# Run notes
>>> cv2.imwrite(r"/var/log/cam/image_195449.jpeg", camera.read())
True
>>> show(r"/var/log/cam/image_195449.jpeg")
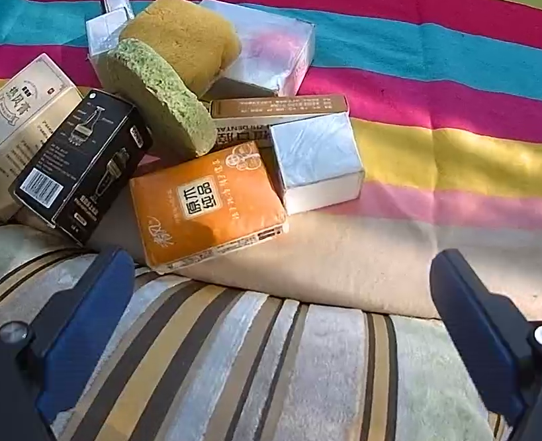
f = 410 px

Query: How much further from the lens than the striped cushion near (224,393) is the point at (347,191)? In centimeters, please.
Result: 7.7 centimetres
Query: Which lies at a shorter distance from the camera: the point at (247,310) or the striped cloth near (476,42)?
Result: the point at (247,310)
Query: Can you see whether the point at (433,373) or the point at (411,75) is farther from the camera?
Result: the point at (411,75)
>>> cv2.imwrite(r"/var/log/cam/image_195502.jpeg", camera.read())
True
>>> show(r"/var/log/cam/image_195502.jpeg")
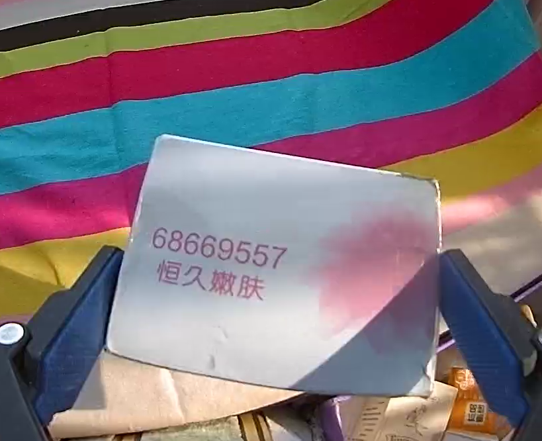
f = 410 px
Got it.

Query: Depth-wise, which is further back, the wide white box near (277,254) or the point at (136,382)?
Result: the point at (136,382)
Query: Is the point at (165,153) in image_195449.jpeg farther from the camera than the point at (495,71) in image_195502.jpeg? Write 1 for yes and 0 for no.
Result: 0
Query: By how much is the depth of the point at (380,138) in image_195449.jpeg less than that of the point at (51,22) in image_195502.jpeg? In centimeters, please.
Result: 8.8 centimetres
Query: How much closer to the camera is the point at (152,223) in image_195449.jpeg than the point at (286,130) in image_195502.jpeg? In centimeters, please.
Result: 9.2 centimetres
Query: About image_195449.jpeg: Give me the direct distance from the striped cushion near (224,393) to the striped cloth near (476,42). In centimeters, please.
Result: 30.4 centimetres
